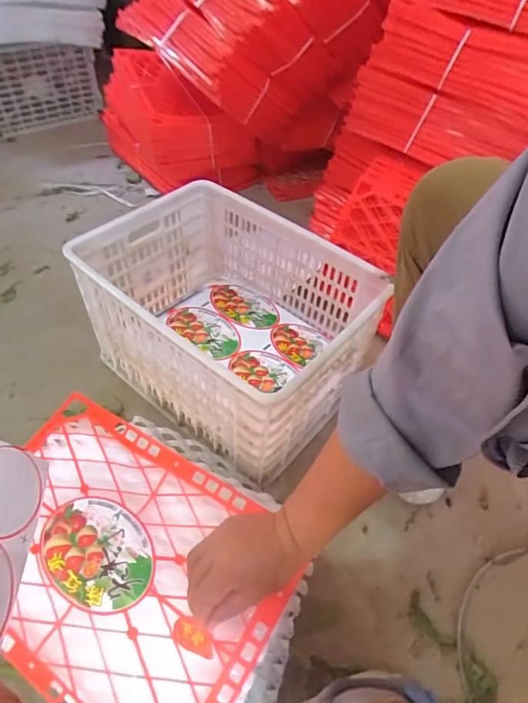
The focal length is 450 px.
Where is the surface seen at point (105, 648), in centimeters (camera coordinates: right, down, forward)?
(-17.3, 32.3, 49.0)

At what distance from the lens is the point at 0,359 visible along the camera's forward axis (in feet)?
2.981

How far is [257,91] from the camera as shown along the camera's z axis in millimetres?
1101

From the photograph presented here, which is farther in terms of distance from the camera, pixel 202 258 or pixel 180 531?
pixel 202 258

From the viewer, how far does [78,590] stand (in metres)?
0.521

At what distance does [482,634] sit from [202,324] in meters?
0.684

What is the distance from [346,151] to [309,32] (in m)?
0.274

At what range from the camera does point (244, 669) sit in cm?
47.5

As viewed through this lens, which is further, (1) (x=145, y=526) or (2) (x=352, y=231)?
(2) (x=352, y=231)

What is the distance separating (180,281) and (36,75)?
1029 millimetres

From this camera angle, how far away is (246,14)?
967 millimetres

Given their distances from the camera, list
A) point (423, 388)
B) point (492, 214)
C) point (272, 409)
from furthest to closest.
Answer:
point (272, 409) > point (423, 388) > point (492, 214)

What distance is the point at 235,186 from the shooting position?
4.442 feet

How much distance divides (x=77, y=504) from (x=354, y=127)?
38.82 inches

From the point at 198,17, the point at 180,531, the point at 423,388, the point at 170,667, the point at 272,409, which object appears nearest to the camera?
the point at 423,388

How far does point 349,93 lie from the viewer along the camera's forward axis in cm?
125.2

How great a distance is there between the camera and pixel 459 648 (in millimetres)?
651

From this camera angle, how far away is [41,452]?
62.9 cm

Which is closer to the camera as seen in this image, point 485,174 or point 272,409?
point 485,174

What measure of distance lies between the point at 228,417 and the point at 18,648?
36.9 cm

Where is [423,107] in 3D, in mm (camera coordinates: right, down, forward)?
(336, -515, 952)

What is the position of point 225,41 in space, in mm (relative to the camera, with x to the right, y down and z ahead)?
(-86, -685, 997)

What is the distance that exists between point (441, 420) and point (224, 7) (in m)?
1.055
